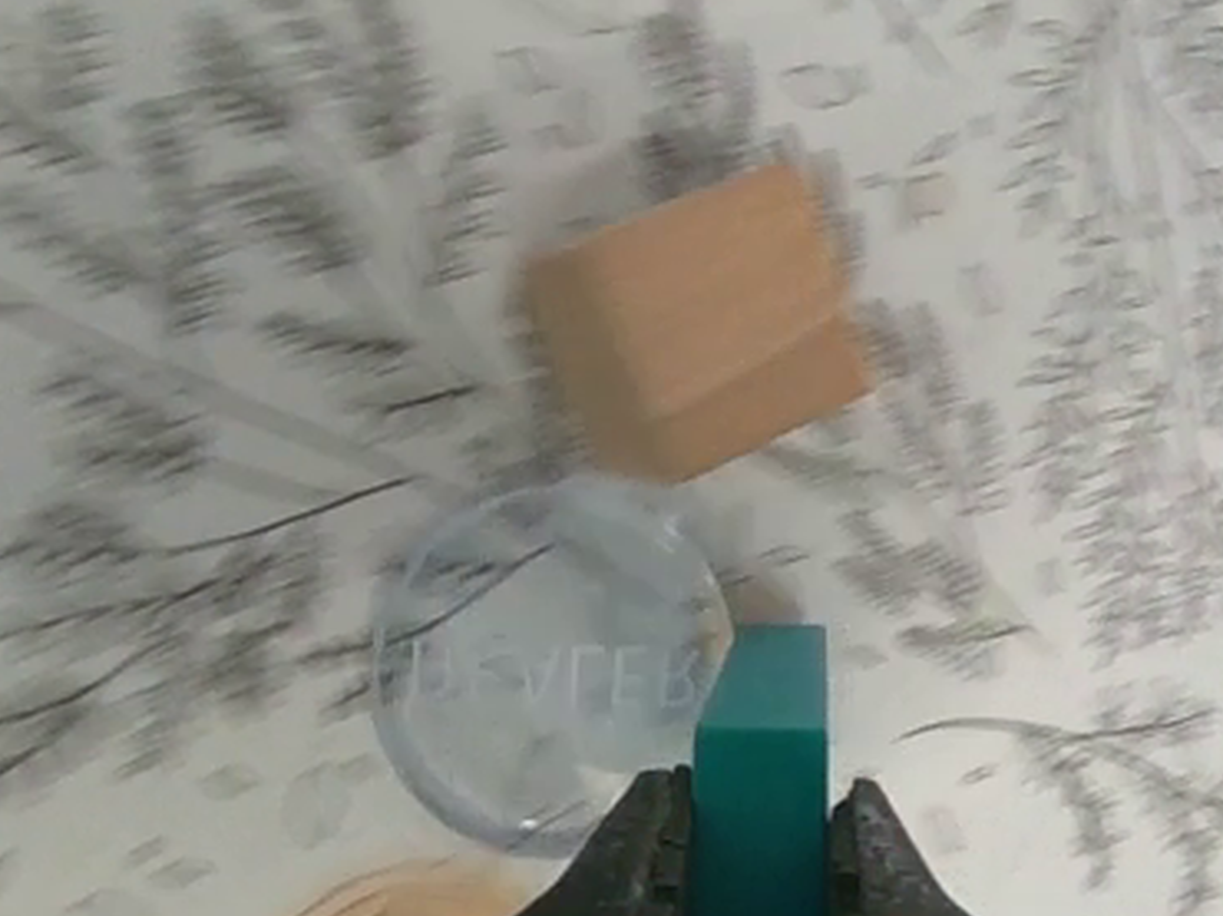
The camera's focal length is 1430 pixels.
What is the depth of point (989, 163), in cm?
21.6
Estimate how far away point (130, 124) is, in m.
0.16
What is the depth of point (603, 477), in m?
0.20
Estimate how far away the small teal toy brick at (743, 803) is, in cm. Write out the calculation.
Actual span ≈ 1.3 cm
Edges: (695, 803), (828, 803)
Apparent span = 828 − 695 = 133 px
Distance = focal length × actual span ÷ apparent span = 1430 × 1.3 ÷ 133 = 14.0 cm
